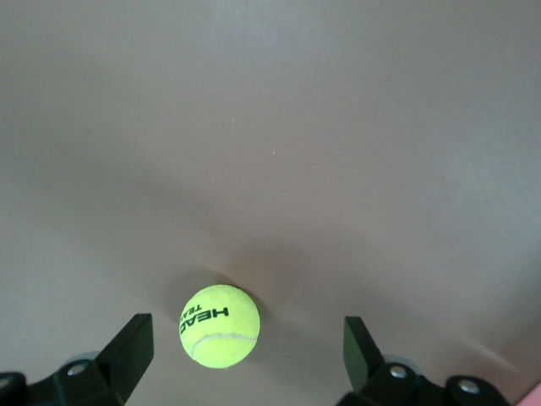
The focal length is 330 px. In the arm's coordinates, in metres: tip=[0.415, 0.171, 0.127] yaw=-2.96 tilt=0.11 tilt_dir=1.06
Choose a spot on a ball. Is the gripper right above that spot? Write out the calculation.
Ball: at (218, 326)
Going straight down, the gripper lands at: (268, 242)
Gap right in the picture: about -0.034 m
Gap up in the picture: about -0.047 m
Picture right, in the arm's axes = (cos(yaw), sin(yaw)) = (cos(-2.96), sin(-2.96)) = (-0.984, -0.181)
Picture up, in the arm's axes = (-sin(yaw), cos(yaw)) = (0.181, -0.984)
Move = gap right * picture right + gap up * picture up = -0.034 * (-0.984, -0.181) + (-0.047) * (0.181, -0.984) = (0.025, 0.052) m
Goal = tip + move = (0.415, 0.171) + (0.025, 0.052) = (0.440, 0.223) m
Distance to move = sqrt(0.025^2 + 0.052^2) = 0.058 m
Lined up (within 0.02 m)? 0.058 >= 0.02, so no
